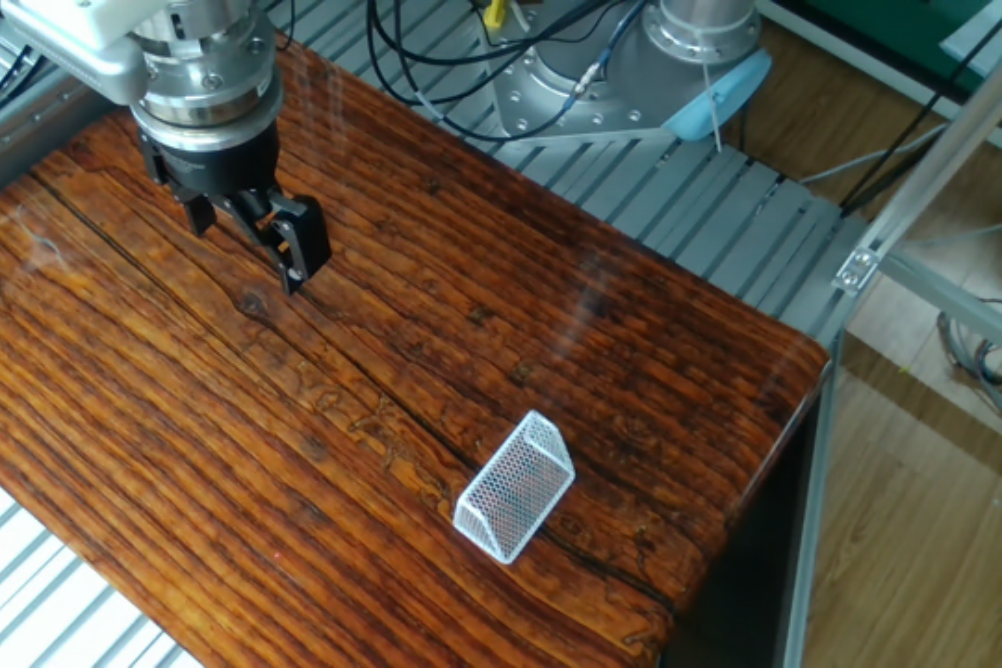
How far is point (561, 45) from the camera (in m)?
0.962
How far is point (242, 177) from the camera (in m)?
0.524
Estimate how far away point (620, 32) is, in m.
0.896
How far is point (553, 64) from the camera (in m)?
0.989
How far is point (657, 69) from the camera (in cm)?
86.1
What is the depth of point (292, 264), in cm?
58.9
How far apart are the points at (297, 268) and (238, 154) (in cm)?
9.6
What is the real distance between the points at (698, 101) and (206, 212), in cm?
50.9
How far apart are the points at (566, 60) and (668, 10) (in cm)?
17.5
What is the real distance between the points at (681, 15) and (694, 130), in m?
0.126
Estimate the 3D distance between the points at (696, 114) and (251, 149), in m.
0.533
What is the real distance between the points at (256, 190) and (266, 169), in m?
0.015
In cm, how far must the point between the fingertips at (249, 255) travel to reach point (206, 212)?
4.6
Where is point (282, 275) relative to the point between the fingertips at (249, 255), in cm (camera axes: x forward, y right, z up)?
-4.2, 3.1, -1.8
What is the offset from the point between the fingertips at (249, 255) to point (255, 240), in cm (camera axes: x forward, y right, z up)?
-7.1, 1.7, 0.3
